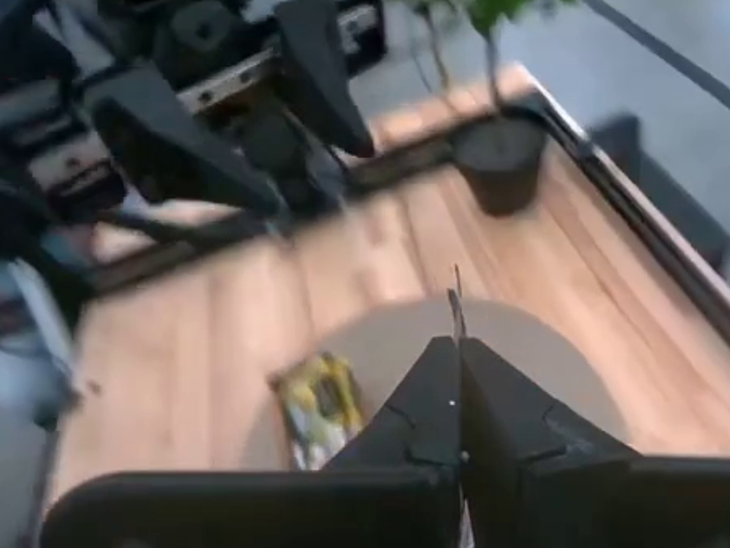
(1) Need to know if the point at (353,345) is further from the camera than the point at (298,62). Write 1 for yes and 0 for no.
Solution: 1
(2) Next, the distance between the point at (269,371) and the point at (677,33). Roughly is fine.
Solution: 95 in
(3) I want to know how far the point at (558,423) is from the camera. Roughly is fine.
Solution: 3 in
